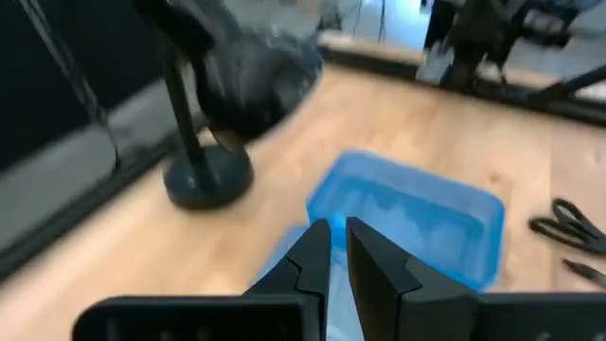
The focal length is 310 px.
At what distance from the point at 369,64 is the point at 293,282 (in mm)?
694

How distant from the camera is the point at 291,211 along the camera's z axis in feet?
1.355

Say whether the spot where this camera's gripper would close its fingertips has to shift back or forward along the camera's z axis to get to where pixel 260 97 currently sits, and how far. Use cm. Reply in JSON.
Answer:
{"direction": "forward", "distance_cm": 14.0}

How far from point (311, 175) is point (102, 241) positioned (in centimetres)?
28.7

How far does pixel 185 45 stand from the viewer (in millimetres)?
249

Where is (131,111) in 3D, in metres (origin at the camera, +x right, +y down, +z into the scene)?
(-1.166, -0.422, 2.038)

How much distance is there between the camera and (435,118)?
0.558m

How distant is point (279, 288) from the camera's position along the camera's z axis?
2.38 inches

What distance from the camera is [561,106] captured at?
55.7cm

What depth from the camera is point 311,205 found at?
0.416 meters

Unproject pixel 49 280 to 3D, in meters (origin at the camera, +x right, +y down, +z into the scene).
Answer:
(-0.293, 0.122, 0.347)

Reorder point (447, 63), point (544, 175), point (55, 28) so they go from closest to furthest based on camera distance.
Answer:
point (544, 175)
point (447, 63)
point (55, 28)

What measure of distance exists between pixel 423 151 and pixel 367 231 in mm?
441

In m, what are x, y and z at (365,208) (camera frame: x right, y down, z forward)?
(0.080, 0.046, 0.413)

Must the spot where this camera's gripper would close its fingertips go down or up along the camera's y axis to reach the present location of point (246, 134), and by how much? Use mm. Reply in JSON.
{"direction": "up", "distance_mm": 53}

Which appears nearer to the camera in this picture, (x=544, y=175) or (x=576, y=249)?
(x=576, y=249)

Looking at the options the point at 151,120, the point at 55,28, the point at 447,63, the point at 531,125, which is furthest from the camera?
the point at 151,120

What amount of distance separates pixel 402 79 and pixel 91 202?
61.1 centimetres

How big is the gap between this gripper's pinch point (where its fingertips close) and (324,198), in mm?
319

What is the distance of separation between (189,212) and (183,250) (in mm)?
59

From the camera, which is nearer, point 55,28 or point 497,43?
point 497,43

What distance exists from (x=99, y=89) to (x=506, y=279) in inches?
88.12

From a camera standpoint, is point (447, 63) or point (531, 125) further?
point (447, 63)

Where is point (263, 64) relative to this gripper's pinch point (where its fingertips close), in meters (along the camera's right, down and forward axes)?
(-0.044, -0.107, 0.136)

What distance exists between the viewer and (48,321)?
31.5 centimetres

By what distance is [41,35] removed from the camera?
1.495 m

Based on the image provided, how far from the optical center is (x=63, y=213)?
0.399m
